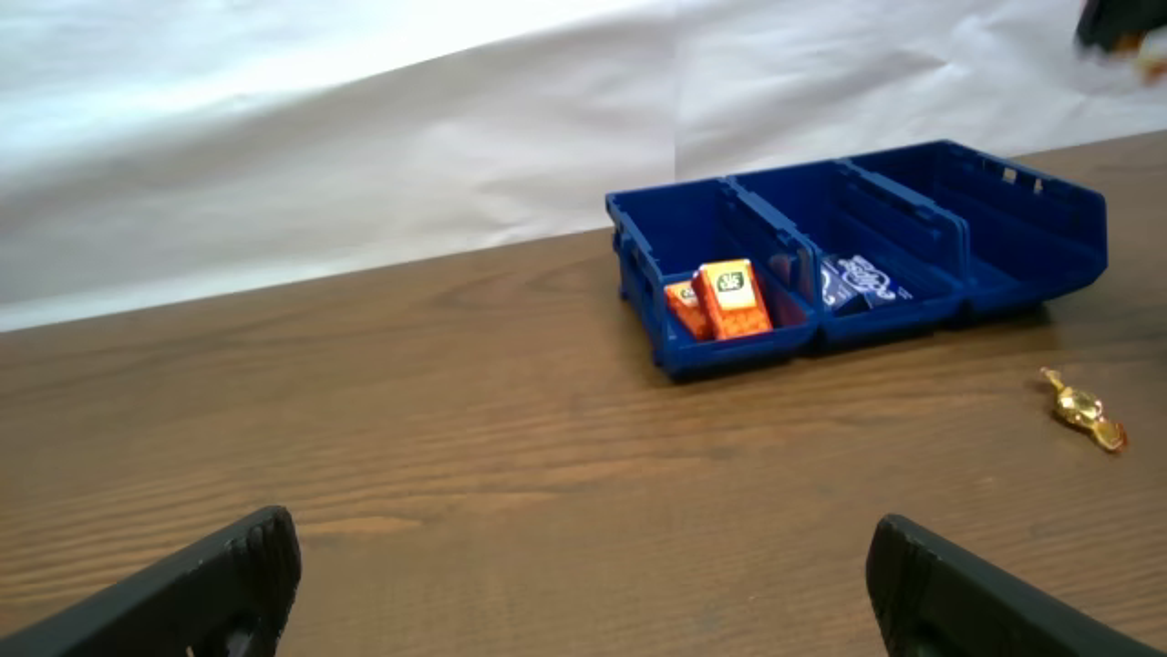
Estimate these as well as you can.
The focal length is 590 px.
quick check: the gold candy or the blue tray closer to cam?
gold candy
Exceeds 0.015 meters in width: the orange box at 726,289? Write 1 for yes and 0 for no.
1
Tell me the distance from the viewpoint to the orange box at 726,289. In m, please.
0.395
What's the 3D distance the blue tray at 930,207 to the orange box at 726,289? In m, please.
0.143
